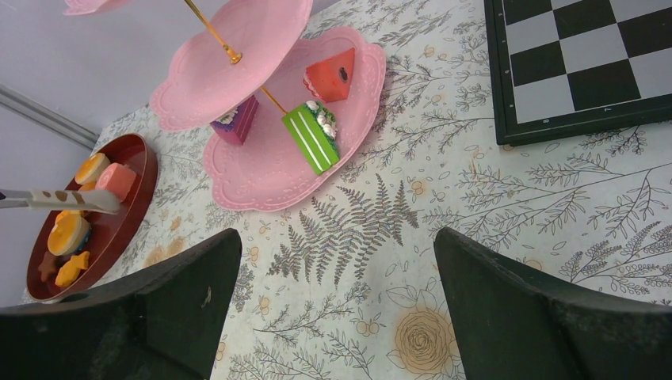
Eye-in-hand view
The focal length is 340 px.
Q1. If the camera panned left, would the pink pastry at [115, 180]'s distance from the centre of the view grow?
A1. No

Q2. Which side border of the image, right or left, has less space between it and the dark red plate at [127, 150]?
A2. Left

